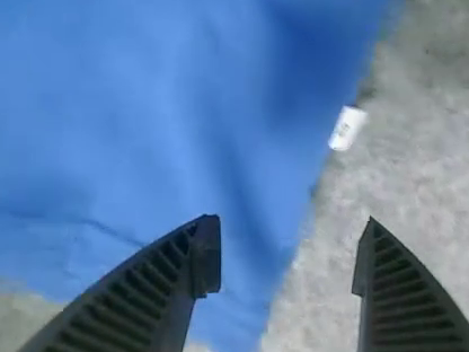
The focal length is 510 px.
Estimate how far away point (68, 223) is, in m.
0.196
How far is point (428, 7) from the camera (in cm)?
16.4
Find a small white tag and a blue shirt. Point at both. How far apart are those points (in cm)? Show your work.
Small white tag: at (344, 126), depth ≈ 17.5 cm
Blue shirt: at (132, 47), depth ≈ 17.7 cm
Offset in the image plane ≈ 7.9 cm
Depth offset = 17.7 − 17.5 = 0.2 cm
Distance = √(offset in the image plane² + depth offset²) = √(7.9² + 0.2²) = 7.9 cm
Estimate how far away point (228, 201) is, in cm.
18.6
